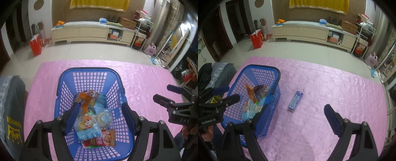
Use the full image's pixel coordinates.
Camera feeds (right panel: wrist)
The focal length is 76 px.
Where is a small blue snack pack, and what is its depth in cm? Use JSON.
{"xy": [295, 101], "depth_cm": 27.9}
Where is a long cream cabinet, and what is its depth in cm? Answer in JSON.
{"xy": [309, 32], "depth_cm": 114.6}
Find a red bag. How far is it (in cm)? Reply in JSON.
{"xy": [256, 39], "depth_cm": 116.7}
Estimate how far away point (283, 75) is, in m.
0.368
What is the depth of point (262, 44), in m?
1.426
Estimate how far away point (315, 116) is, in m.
0.258
